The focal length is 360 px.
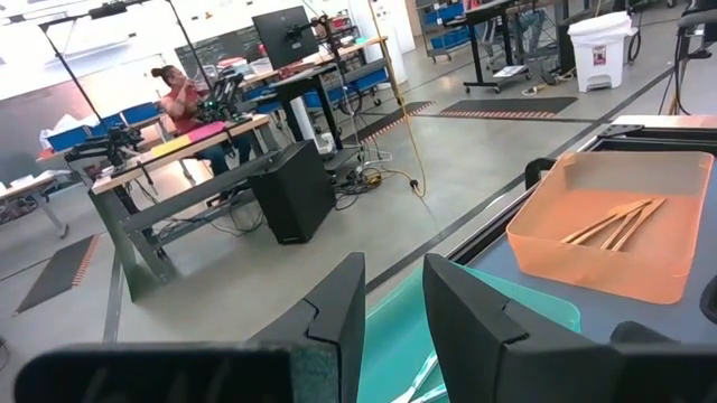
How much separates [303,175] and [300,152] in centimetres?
16.5

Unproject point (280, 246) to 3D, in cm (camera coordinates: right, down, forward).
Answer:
(-57.6, 29.8, 257.7)

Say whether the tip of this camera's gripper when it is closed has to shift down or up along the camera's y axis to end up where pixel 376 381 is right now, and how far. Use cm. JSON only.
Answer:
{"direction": "down", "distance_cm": 17.7}

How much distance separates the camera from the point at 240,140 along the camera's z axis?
9.923 feet

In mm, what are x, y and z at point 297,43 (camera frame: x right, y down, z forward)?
(-555, -1396, 3117)

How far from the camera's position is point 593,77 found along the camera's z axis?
3.332 m

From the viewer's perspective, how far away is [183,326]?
6.796 feet

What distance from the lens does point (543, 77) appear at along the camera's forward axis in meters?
4.000

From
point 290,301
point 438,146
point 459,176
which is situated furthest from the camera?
point 438,146

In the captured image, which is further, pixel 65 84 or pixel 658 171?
pixel 65 84

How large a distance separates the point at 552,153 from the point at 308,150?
1.771m

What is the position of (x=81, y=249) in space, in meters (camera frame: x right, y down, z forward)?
(-2.943, 0.464, 3.764)

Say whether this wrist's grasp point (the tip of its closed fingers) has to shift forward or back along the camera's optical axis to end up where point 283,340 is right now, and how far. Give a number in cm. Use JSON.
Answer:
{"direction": "back", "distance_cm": 5.2}

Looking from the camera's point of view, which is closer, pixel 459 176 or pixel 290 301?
pixel 290 301

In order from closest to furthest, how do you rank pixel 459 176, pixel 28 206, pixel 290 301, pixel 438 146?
1. pixel 290 301
2. pixel 459 176
3. pixel 438 146
4. pixel 28 206

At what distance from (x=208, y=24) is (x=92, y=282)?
284.6cm

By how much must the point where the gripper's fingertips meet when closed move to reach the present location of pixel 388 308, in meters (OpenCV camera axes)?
(0.021, 0.105, 0.325)

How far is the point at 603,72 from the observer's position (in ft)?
10.697

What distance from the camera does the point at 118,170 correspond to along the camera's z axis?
2389 mm

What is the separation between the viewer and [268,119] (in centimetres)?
272.1

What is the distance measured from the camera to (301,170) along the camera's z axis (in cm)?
259.2

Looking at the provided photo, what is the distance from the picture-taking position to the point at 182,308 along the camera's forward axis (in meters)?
2.239

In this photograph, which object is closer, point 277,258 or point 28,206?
point 277,258

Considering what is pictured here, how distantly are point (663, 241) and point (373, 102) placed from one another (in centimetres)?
499.0

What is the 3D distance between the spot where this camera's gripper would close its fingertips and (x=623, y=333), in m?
0.258

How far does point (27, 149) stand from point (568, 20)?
620.8 cm

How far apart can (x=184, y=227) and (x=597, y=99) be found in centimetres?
369.0
